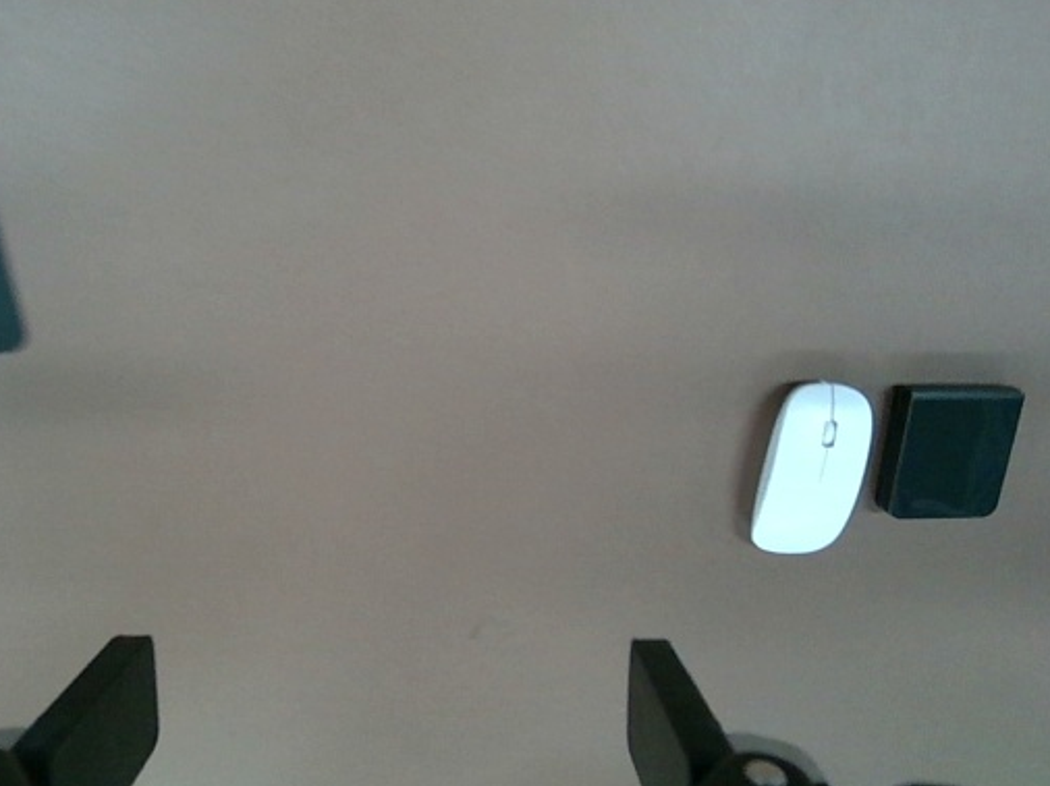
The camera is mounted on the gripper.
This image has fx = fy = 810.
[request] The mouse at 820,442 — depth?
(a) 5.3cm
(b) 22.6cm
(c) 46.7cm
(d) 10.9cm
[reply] c
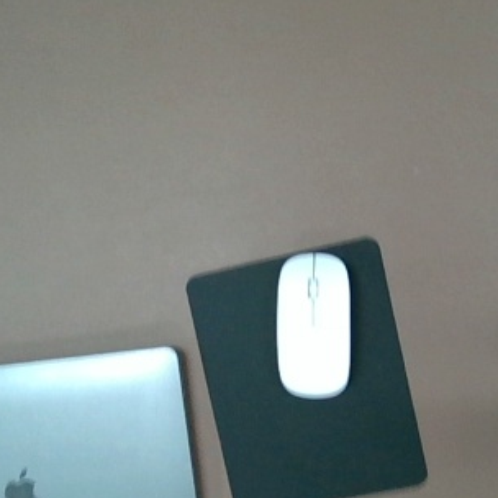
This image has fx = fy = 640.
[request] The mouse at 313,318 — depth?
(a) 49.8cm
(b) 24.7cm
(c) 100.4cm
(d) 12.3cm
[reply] a
